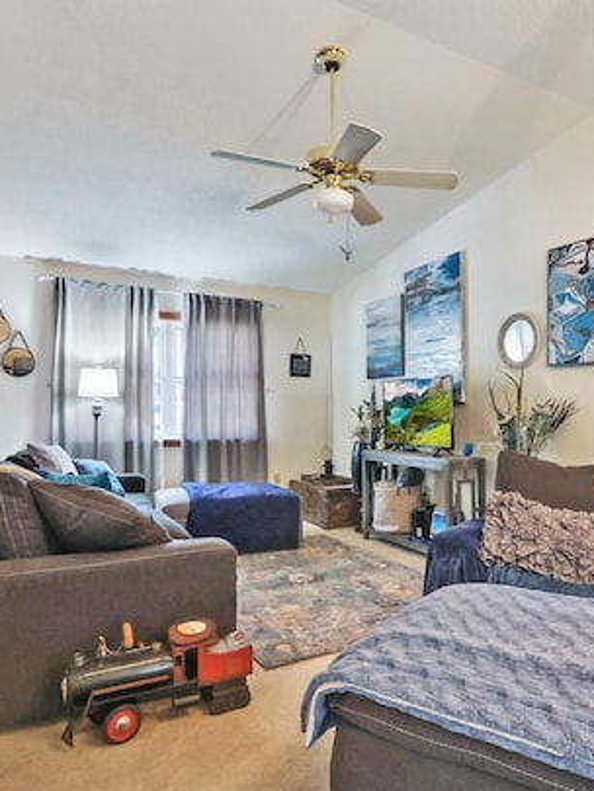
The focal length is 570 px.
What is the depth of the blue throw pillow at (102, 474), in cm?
420.7
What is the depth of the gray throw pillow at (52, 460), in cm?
379.3
